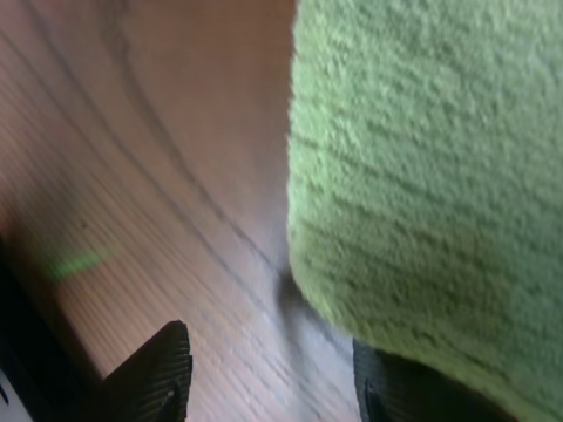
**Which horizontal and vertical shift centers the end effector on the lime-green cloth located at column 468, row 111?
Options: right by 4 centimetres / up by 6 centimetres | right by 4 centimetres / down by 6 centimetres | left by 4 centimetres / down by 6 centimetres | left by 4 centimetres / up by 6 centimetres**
right by 4 centimetres / up by 6 centimetres

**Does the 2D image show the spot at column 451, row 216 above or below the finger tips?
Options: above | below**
above

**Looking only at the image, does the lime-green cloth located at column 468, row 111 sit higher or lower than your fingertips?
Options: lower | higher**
higher

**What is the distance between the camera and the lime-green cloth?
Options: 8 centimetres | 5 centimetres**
8 centimetres

